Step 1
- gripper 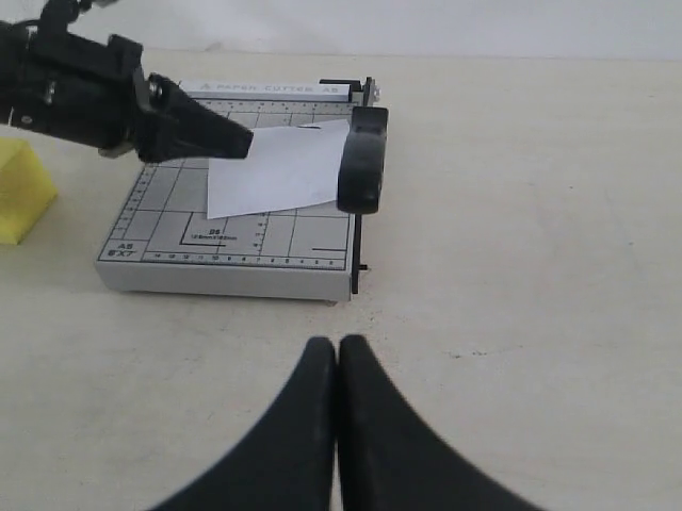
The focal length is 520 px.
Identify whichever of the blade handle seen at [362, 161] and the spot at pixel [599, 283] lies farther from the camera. the spot at pixel [599, 283]
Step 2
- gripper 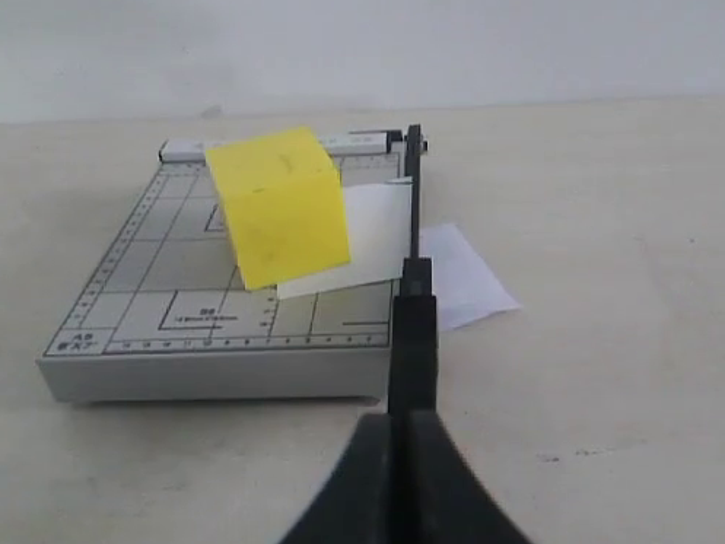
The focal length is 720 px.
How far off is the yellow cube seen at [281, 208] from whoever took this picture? about 37.2 centimeters
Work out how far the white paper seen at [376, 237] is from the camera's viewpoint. about 42.4 centimeters
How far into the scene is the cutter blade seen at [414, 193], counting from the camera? about 45.4 centimeters
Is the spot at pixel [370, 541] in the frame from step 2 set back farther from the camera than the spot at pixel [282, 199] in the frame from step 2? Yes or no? no
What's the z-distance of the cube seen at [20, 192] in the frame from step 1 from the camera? about 41.7 centimeters
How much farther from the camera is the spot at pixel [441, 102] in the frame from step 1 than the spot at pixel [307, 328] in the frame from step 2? 19.4 centimeters
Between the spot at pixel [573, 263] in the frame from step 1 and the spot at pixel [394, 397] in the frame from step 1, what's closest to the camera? the spot at pixel [394, 397] in the frame from step 1
